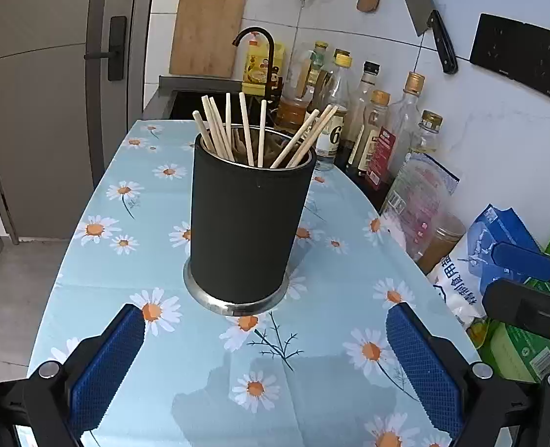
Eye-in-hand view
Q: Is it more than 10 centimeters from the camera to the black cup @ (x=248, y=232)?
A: yes
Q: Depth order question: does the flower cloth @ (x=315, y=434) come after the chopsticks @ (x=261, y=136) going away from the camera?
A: no
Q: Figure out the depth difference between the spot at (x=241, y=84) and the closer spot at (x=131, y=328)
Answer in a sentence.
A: The depth of the spot at (x=241, y=84) minus the depth of the spot at (x=131, y=328) comes out to 106.5 centimeters.
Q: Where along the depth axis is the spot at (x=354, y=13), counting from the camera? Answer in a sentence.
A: The photo places the spot at (x=354, y=13) at a depth of 65.6 centimeters.
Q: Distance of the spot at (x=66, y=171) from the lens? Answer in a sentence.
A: From the viewpoint of this photo, the spot at (x=66, y=171) is 122.0 centimeters away.
